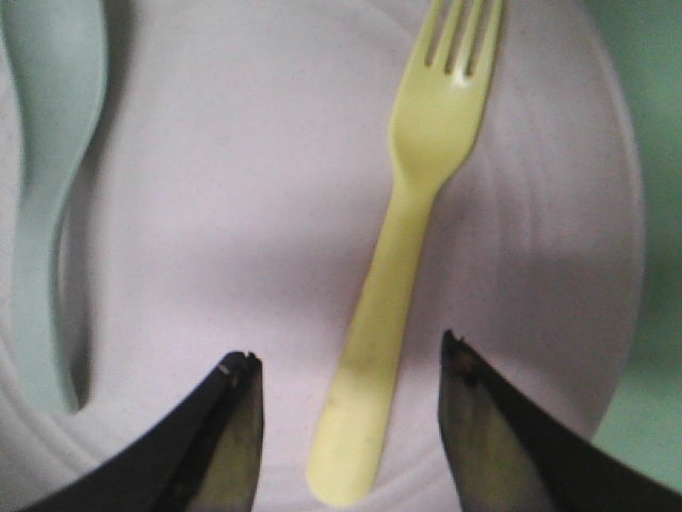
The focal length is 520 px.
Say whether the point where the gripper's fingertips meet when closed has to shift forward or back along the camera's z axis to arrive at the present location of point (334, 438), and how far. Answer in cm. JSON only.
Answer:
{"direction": "forward", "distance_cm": 5.0}

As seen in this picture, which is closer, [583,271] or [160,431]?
[160,431]

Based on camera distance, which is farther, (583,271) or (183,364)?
(183,364)

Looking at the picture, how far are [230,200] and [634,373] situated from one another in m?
0.14

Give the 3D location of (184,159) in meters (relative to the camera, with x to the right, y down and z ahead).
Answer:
(-0.050, -0.027, 0.171)

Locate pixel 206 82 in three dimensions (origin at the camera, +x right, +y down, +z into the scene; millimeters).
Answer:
(-42, -51, 167)

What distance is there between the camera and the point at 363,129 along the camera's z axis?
0.16 metres

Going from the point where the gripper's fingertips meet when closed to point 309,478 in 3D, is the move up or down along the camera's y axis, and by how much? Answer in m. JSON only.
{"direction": "down", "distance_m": 0.046}

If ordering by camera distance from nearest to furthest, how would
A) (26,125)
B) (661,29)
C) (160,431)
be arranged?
(160,431) → (661,29) → (26,125)

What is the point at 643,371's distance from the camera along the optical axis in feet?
0.53

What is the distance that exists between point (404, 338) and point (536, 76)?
0.09 m

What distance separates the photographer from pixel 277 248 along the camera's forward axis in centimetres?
17.1

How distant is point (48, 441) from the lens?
0.18 meters

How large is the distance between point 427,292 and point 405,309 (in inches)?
0.41

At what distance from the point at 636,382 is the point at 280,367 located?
112mm

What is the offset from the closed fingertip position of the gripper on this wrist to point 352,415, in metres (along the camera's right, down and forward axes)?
(0.002, 0.022, 0.047)

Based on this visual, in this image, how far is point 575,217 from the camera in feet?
0.52

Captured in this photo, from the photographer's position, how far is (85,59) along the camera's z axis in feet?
0.55

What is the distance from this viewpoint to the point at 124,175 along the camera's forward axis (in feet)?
0.57

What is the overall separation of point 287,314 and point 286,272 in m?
0.01

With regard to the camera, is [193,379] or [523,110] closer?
[523,110]

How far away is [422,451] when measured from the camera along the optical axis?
0.17 meters

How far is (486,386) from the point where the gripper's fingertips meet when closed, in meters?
0.03

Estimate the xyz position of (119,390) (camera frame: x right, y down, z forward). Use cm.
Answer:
(-7.5, 5.1, 18.3)

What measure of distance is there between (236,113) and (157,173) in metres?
0.03

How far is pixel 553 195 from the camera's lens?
0.521ft

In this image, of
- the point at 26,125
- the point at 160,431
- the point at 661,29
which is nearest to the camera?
the point at 160,431
